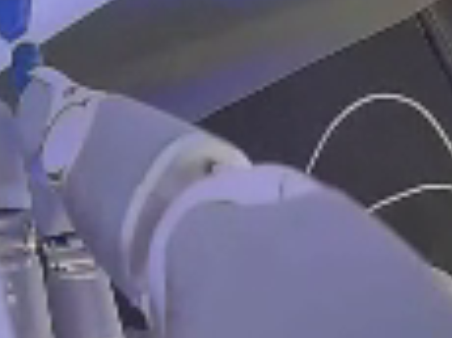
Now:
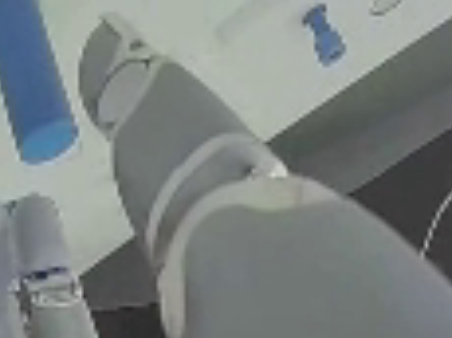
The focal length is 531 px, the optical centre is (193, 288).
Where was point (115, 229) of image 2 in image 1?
out of view
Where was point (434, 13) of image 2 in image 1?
out of view
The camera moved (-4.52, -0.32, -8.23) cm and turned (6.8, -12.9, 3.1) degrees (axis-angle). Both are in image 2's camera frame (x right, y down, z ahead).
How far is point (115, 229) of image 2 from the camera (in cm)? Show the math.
Match in image 1: out of view, so can't triangulate
Depth by eye ~ 39.6 cm
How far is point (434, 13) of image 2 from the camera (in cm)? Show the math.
Match in image 1: out of view, so can't triangulate
Depth by eye ~ 30.6 cm
